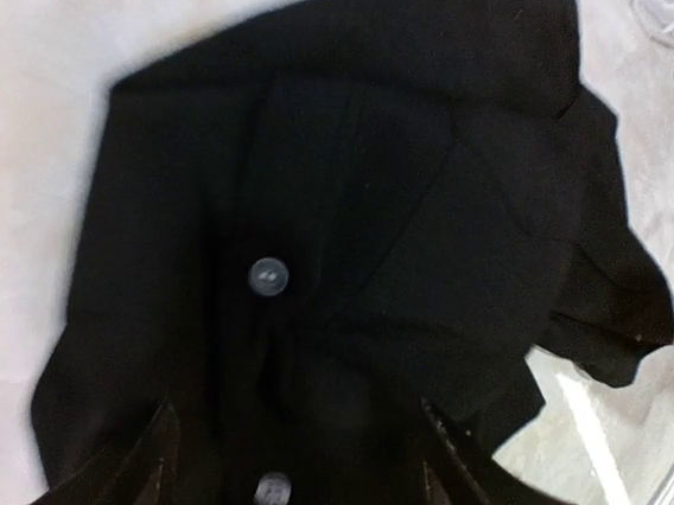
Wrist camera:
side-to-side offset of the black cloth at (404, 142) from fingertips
It's 4cm to the right.
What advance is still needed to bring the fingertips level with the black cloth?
Looks like 9cm.
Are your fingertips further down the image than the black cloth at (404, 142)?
Yes.
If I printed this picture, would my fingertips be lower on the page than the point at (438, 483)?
No.
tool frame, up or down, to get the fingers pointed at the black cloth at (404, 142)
It's up.
